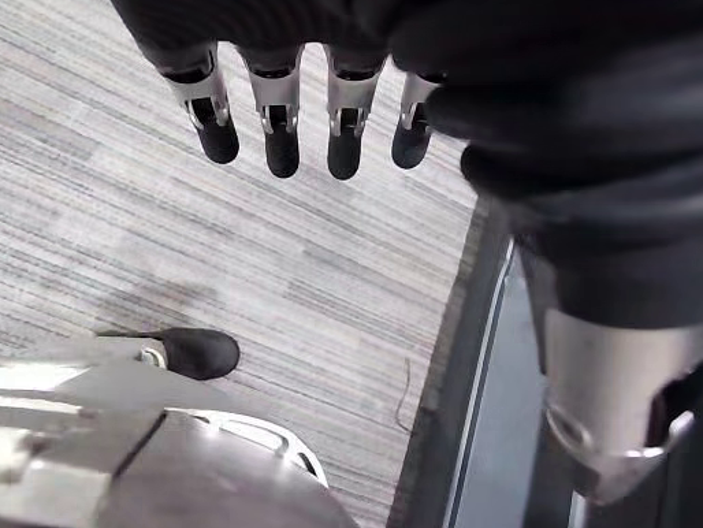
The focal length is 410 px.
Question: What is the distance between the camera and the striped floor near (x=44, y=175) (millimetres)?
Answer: 509

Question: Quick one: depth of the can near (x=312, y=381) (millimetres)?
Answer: not in this picture

